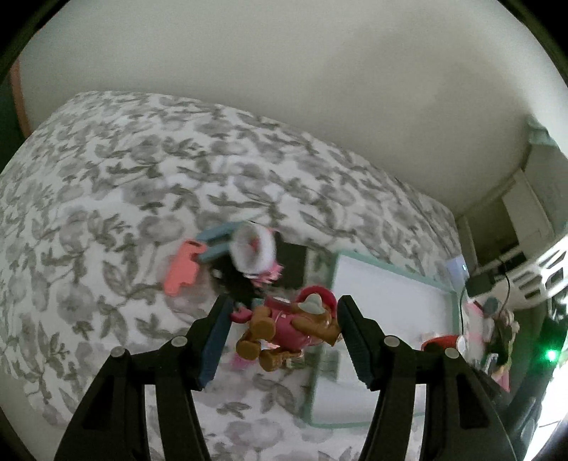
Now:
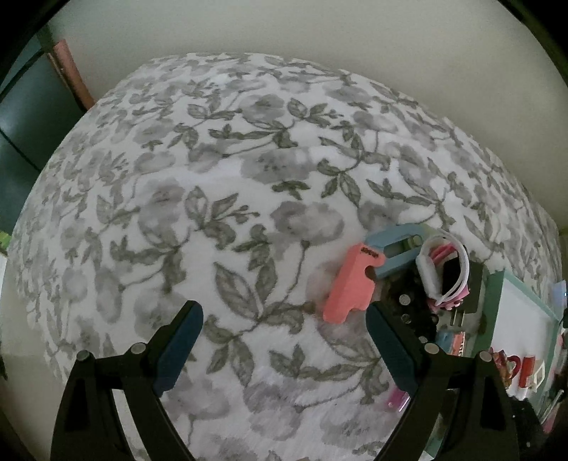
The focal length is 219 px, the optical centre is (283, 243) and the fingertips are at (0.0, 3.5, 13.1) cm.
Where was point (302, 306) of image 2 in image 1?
[154, 285]
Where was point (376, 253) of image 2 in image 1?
[199, 244]
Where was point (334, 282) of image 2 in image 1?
[170, 266]
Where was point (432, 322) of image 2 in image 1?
[256, 294]
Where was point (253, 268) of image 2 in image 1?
[124, 262]
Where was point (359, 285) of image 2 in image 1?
[185, 267]
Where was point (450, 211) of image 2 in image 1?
[284, 209]
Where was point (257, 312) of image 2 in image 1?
[127, 291]
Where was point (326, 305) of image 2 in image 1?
[167, 283]
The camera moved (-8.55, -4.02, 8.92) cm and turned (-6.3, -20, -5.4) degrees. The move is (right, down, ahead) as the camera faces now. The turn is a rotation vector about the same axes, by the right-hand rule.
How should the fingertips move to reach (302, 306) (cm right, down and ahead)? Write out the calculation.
Same point in image 1: (154, 285)
Lens distortion: too large to triangulate
Depth by eye ≈ 17.6 cm
Right of the camera ≈ 1.6 cm
Down from the camera ≈ 5.3 cm
From the fingertips = (right, down, depth) − fingertips = (1.6, 5.3, 17.6) − (0.0, 3.5, 13.1) = (1.6, 1.8, 4.5) cm
Would the fingertips close on that exact spot? no
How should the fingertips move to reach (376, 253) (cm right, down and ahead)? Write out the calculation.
Same point in image 1: (199, 244)
Lens distortion: too large to triangulate
Depth by eye ≈ 17.1 cm
Right of the camera ≈ 7.8 cm
Down from the camera ≈ 0.8 cm
From the fingertips = (right, down, depth) − fingertips = (7.8, 0.8, 17.1) − (0.0, 3.5, 13.1) = (7.8, -2.7, 4.0) cm
Would the fingertips close on that exact spot? no
